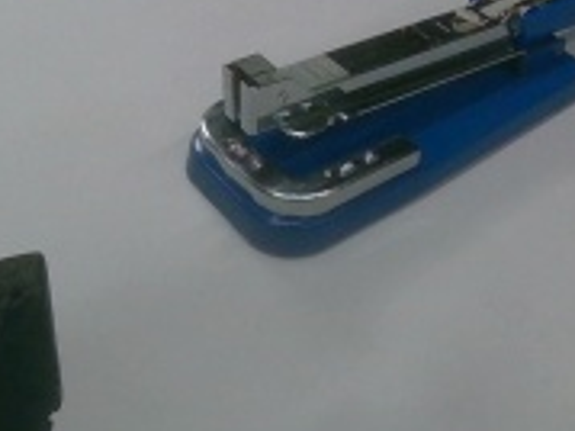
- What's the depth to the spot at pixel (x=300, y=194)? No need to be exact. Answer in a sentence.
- The camera is separated from the spot at pixel (x=300, y=194) by 181 mm.
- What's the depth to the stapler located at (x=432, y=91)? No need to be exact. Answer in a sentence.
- The camera is separated from the stapler located at (x=432, y=91) by 211 mm.
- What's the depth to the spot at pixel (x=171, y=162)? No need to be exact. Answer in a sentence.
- The camera is separated from the spot at pixel (x=171, y=162) by 214 mm.
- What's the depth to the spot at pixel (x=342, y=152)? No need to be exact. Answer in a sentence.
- The camera is separated from the spot at pixel (x=342, y=152) by 192 mm.
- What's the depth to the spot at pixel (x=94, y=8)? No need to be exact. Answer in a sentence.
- The camera is separated from the spot at pixel (x=94, y=8) by 285 mm.
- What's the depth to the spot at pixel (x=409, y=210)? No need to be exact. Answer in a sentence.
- The camera is separated from the spot at pixel (x=409, y=210) by 199 mm.
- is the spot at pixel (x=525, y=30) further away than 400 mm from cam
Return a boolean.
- False
